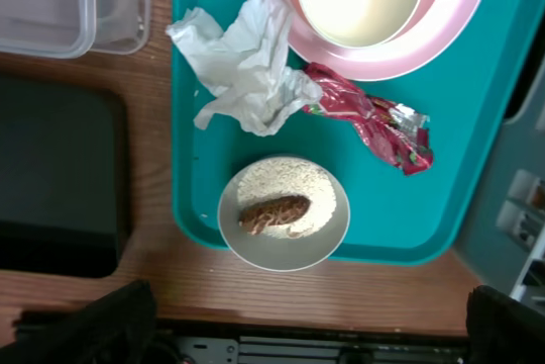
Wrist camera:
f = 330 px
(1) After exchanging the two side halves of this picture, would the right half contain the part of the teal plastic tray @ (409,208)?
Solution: no
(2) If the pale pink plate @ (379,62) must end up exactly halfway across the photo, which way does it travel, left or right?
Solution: left
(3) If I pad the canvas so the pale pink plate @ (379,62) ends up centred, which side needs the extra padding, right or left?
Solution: right
